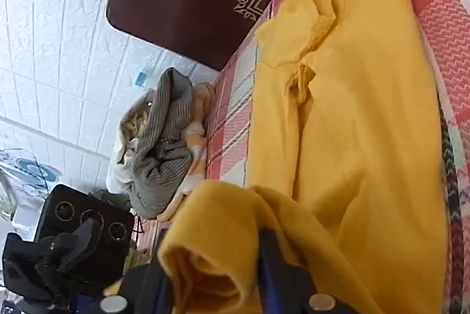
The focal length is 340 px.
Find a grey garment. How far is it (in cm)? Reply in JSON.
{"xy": [163, 158], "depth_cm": 50.2}
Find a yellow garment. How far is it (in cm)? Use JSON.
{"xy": [349, 175], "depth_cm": 18.0}
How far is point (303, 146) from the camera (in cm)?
24.9
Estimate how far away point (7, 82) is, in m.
0.833
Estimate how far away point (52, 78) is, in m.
0.781
